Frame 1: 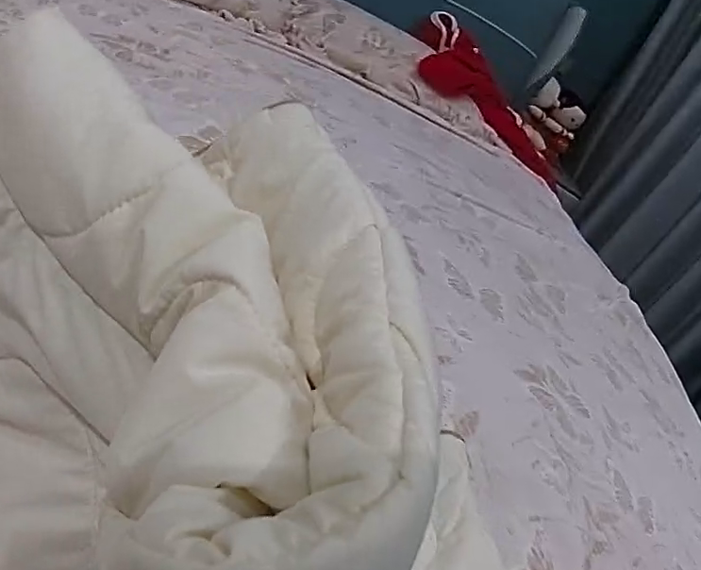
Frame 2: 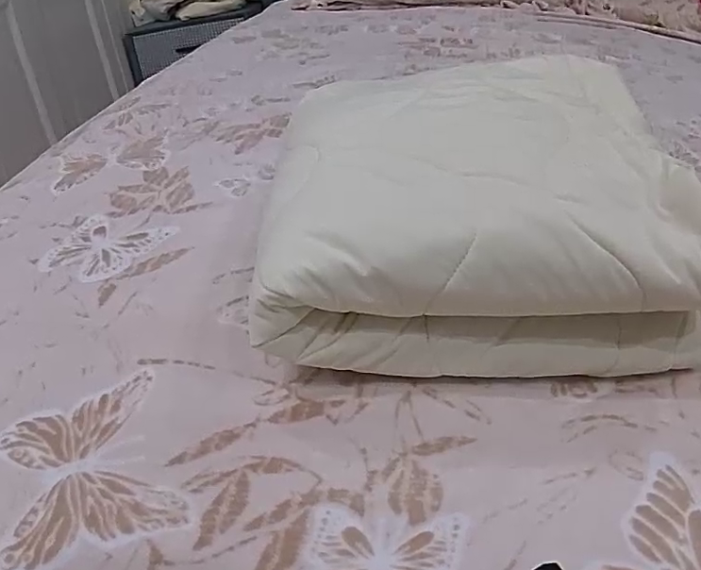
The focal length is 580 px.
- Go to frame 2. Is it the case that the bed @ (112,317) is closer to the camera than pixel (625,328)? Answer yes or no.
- No
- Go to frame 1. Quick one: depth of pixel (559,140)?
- 7.6 feet
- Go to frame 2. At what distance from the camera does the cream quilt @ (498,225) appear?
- 0.8 feet
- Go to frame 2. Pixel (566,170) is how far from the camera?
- 0.9 feet
